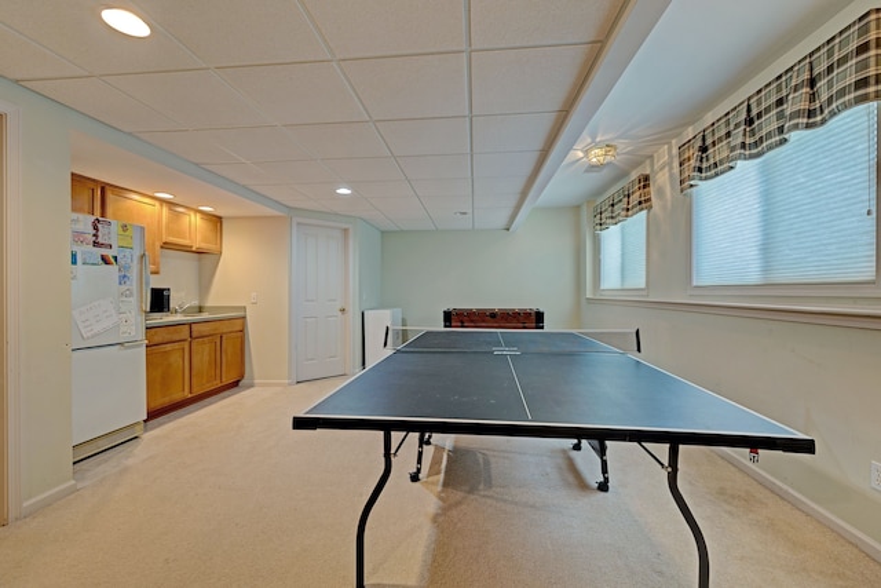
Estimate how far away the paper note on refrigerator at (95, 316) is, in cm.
231.2
